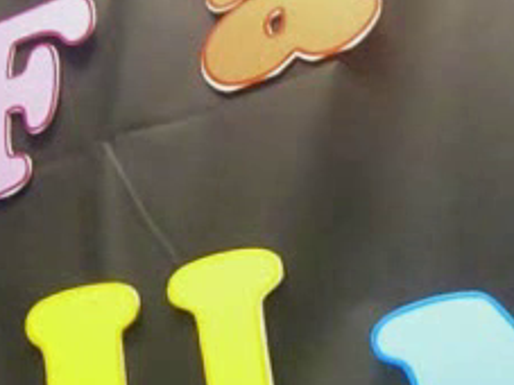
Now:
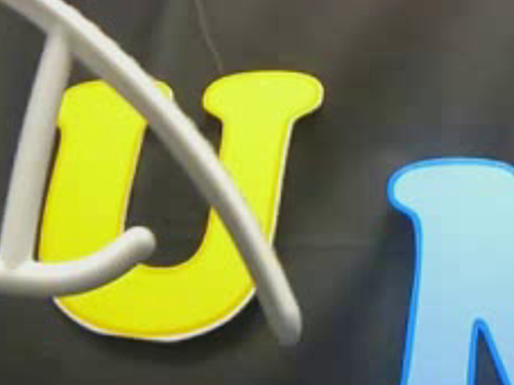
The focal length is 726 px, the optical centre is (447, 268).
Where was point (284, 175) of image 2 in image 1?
[268, 358]
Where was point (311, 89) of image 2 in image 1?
[269, 263]
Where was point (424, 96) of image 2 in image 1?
[379, 240]
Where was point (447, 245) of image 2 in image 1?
[443, 384]
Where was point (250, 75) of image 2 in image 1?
[205, 260]
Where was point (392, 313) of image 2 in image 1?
out of view
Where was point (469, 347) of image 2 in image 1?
out of view
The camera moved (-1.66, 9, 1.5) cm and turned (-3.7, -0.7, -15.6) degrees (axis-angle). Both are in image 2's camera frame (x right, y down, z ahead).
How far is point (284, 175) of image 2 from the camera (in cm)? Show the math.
Match in image 1: (268, 358)
Lens distortion: too large to triangulate
Estimated depth ≈ 66.6 cm
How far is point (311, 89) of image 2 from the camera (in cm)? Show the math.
Match in image 1: (269, 263)
Lens distortion: too large to triangulate
Estimated depth ≈ 68.5 cm
